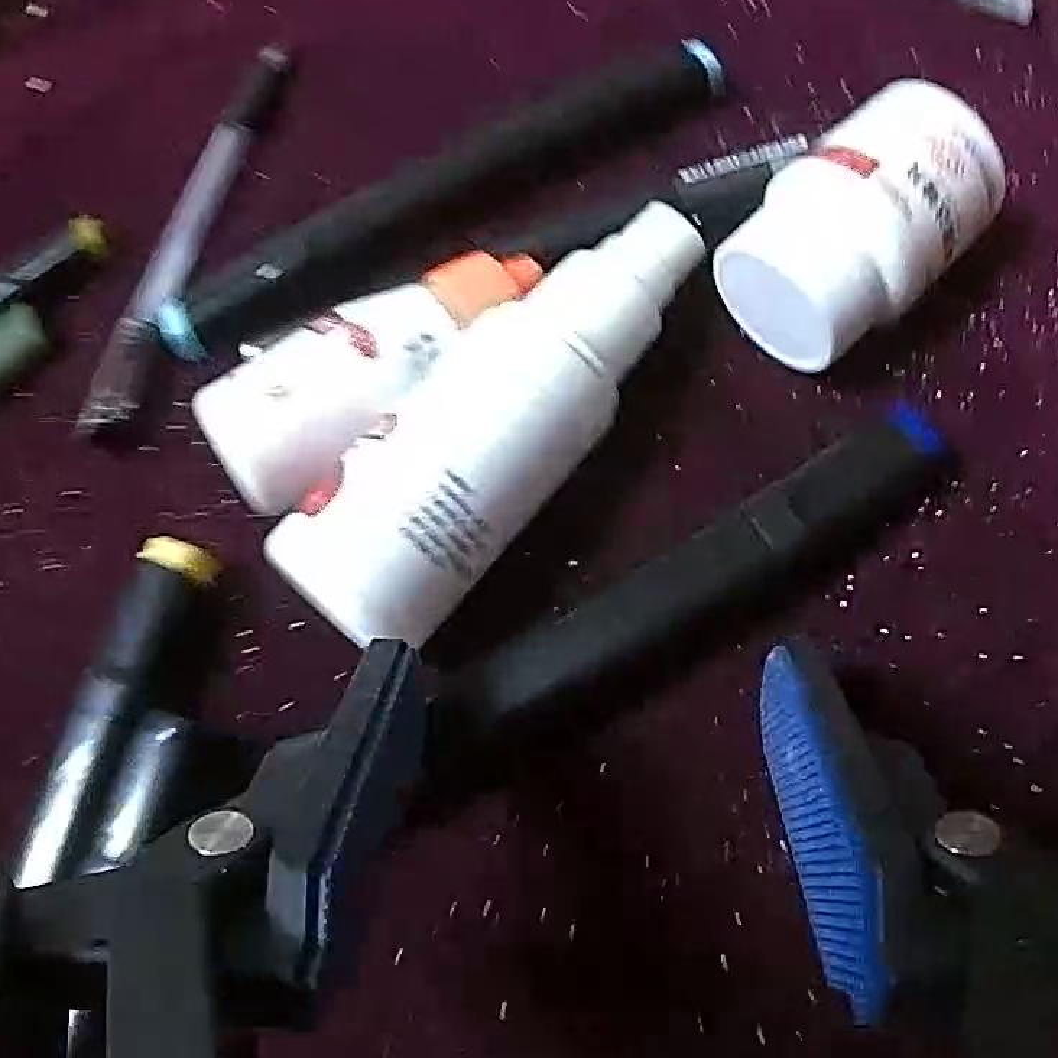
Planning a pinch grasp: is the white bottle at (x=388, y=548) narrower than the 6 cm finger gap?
Yes.
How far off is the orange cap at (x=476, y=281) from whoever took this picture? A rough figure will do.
Approximately 16 cm.
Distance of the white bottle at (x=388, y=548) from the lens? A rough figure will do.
Approximately 13 cm.
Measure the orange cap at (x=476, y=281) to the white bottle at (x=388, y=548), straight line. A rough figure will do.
Approximately 6 cm.
